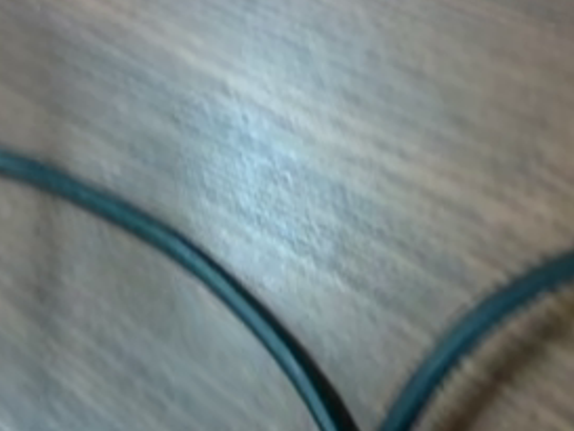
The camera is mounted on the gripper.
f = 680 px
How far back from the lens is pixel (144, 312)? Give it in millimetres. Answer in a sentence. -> Its depth is about 148 mm.
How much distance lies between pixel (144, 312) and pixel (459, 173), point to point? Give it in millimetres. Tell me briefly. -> 73 mm
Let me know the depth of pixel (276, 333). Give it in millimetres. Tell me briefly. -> Depth: 136 mm.
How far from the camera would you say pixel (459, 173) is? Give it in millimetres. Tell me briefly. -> 136 mm or so.
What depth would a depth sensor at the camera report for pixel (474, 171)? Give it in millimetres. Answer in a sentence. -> It's roughly 135 mm from the lens.
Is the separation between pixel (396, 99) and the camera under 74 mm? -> No.
